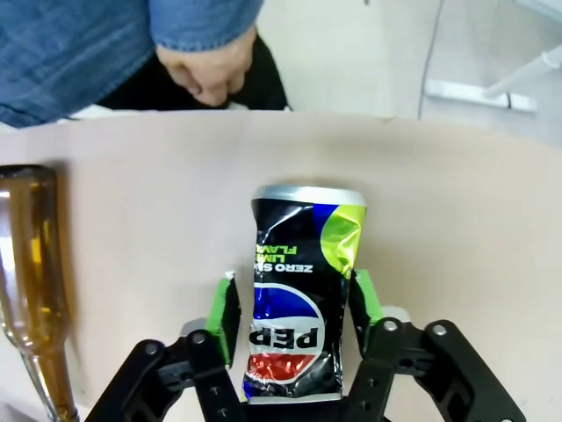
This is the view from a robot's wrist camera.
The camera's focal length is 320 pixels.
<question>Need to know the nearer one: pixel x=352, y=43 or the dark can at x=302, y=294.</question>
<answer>the dark can at x=302, y=294</answer>
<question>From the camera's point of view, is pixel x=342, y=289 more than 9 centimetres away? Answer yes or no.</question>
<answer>yes</answer>
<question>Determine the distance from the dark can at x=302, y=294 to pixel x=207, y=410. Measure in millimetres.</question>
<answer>roughly 59 millimetres</answer>
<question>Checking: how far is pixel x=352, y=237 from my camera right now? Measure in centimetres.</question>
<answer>roughly 12.1 centimetres</answer>
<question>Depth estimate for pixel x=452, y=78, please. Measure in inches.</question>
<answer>roughly 34.4 inches</answer>
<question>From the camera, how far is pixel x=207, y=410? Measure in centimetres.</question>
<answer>roughly 7.3 centimetres</answer>
